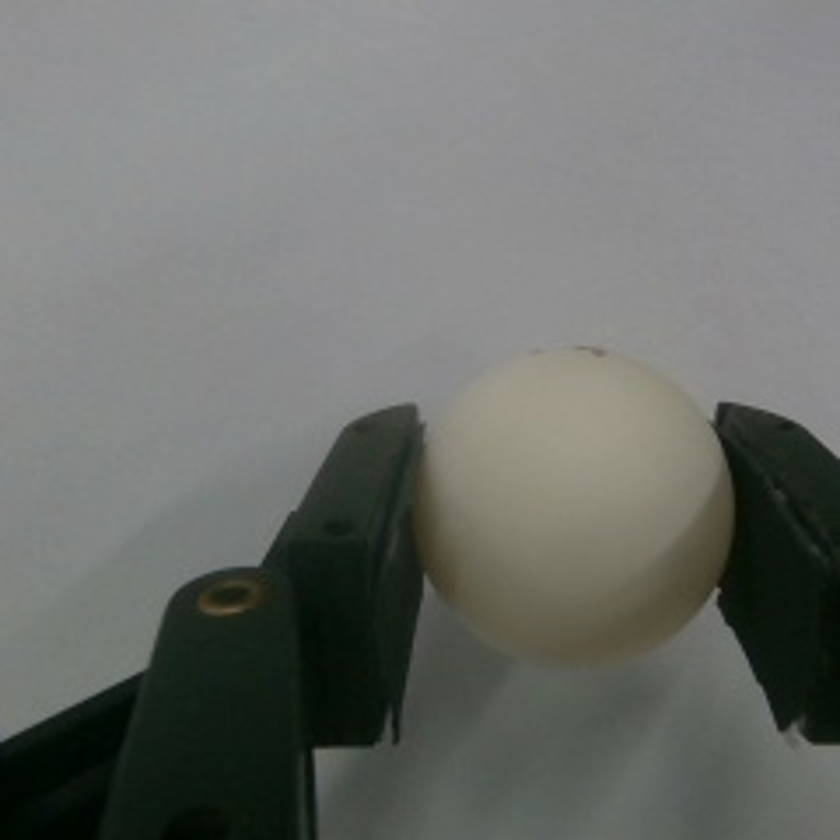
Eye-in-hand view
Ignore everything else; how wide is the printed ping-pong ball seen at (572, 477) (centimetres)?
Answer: Roughly 3.3 centimetres
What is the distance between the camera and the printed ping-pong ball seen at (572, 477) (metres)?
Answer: Roughly 0.067 metres
